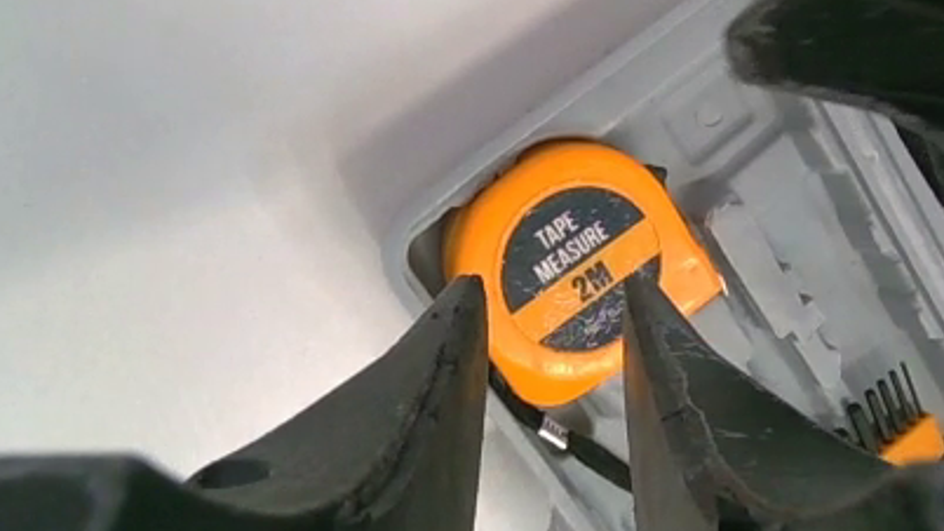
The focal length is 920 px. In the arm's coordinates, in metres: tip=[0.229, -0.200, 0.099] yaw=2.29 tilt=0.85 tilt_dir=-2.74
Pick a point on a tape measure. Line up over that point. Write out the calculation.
Tape measure: pixel (576, 217)
Spot straight below the gripper: (459, 249)
Offset right in the picture ~ 0.028 m
Offset up in the picture ~ 0.006 m
Picture right, in the arm's axes = (cos(yaw), sin(yaw)) = (cos(2.29), sin(2.29)) = (-0.659, 0.752)
Picture up, in the arm's axes = (-sin(yaw), cos(yaw)) = (-0.752, -0.659)
Move = offset right * picture right + offset up * picture up = 0.028 * (-0.659, 0.752) + 0.006 * (-0.752, -0.659) = (-0.023, 0.017) m
New position = tip + move = (0.229, -0.200) + (-0.023, 0.017) = (0.206, -0.183) m
Length of the move = sqrt((-0.023)**2 + 0.017**2) = 0.029 m
Lined up before the move (within 0.02 m)? 0.029 >= 0.02, so no
